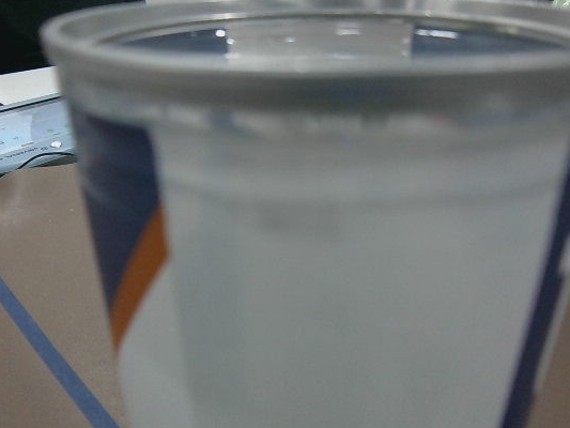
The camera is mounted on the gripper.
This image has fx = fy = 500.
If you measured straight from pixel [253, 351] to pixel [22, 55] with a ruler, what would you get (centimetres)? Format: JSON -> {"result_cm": 120.0}
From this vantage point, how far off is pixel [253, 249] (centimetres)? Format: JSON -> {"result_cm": 14.5}
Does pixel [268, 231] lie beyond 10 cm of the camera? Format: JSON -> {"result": true}
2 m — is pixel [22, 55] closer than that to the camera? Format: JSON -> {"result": true}
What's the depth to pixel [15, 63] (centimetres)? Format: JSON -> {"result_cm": 110.7}
